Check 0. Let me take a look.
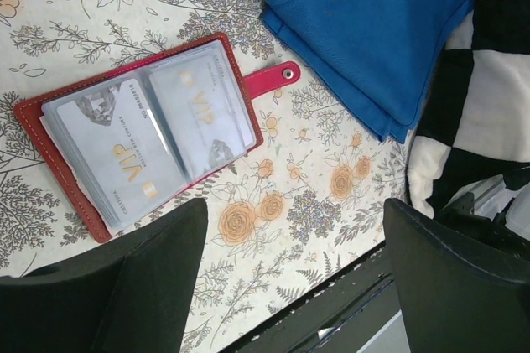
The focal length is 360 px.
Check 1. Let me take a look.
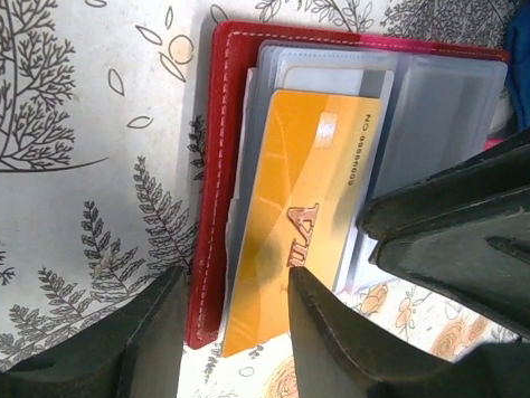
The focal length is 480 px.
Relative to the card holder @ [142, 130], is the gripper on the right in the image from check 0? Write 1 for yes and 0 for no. 1
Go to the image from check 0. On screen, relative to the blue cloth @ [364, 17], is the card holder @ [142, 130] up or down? down
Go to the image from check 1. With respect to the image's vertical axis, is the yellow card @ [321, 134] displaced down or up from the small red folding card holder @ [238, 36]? down
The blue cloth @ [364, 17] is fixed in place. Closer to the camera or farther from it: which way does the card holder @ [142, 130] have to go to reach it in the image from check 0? farther
